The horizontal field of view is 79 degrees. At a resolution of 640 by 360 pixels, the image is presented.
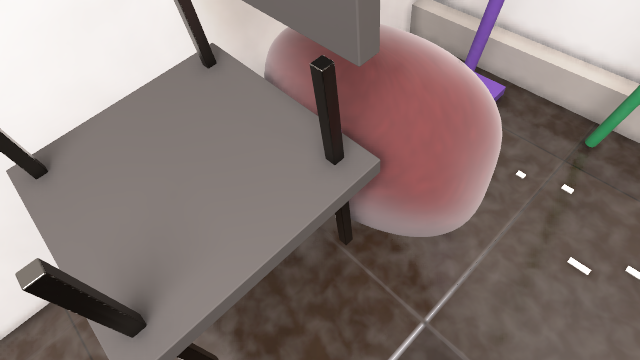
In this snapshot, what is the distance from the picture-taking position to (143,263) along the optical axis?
1.581 feet

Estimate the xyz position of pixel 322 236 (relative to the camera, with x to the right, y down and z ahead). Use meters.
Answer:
(0.007, 0.147, 1.006)

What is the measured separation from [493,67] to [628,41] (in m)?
0.348

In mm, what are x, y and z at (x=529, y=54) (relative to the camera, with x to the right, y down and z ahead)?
(613, -367, 1127)

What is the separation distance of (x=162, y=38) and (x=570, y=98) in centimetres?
110.4

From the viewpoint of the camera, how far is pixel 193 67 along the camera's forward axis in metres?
0.692

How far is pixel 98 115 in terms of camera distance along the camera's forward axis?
649mm

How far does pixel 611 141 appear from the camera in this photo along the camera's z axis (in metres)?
1.067

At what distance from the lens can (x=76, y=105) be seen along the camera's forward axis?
2.491 ft

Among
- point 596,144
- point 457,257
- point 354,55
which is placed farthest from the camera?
point 596,144

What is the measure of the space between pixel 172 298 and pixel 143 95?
379 millimetres

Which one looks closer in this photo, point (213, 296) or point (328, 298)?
point (213, 296)

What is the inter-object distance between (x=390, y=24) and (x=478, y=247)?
79.8 centimetres

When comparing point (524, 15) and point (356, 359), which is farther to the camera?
point (524, 15)

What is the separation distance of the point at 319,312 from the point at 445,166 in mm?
513

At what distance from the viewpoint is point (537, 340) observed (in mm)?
812

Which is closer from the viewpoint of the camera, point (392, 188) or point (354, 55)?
point (354, 55)

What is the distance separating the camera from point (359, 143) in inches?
22.26

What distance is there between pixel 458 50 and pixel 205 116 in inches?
39.73

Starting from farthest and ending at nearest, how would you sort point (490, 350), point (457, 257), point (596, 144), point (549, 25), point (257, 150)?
1. point (549, 25)
2. point (596, 144)
3. point (457, 257)
4. point (490, 350)
5. point (257, 150)

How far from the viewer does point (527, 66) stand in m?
1.156

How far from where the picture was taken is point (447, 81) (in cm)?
52.9

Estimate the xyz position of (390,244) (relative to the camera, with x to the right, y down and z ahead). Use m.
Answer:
(0.178, 0.163, 0.971)
